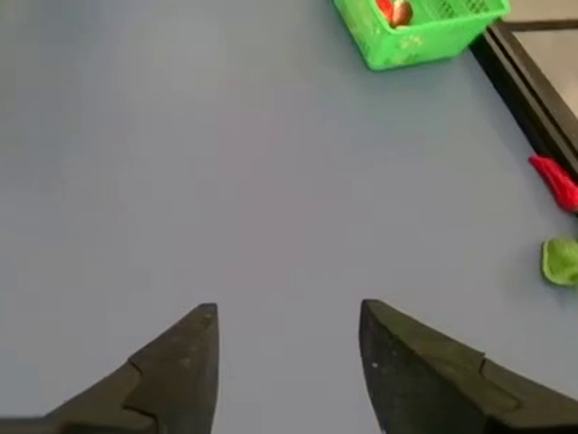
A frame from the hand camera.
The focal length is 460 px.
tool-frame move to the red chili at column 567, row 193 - right by 235 millimetres, down by 23 millimetres and forward by 236 millimetres
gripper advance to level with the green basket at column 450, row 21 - 306 millimetres
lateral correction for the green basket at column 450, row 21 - right
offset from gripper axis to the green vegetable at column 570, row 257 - right by 210 millimetres and down by 55 millimetres
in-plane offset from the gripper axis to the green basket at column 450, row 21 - right by 157 millimetres and up by 100 millimetres
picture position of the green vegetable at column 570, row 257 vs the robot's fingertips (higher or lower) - higher
